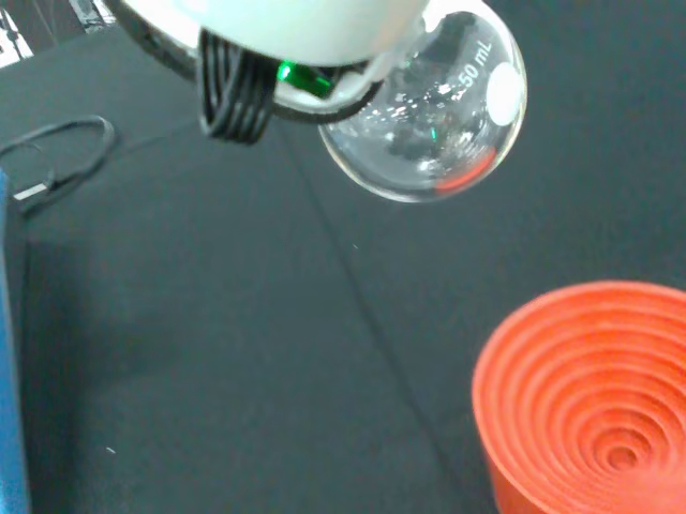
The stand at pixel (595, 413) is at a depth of 10 inches.
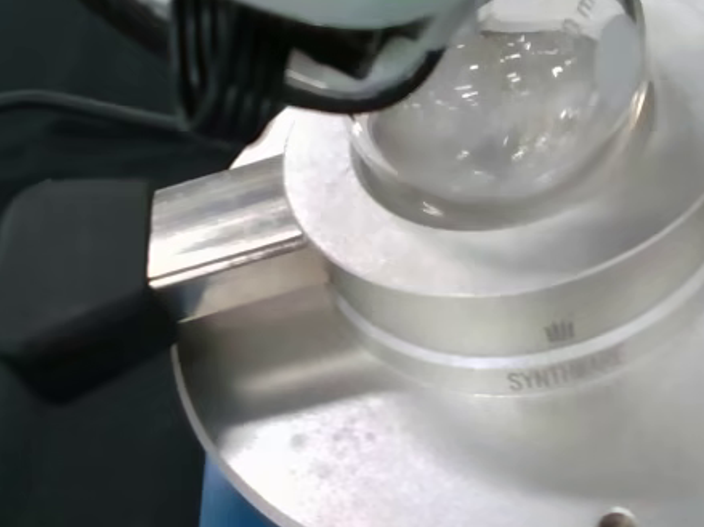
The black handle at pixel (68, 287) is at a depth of 7 inches.
